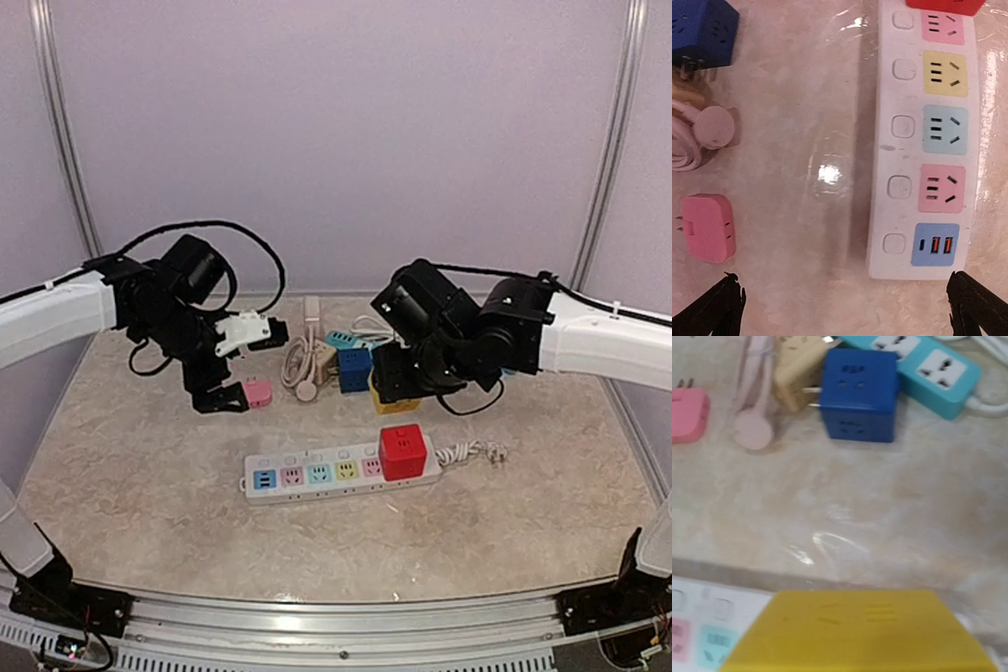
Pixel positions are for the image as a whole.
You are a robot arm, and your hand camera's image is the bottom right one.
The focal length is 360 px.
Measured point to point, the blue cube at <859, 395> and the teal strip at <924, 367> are 7.7cm apart.
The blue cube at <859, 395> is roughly 6.0cm across.
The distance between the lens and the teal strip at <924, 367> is 29.9cm.
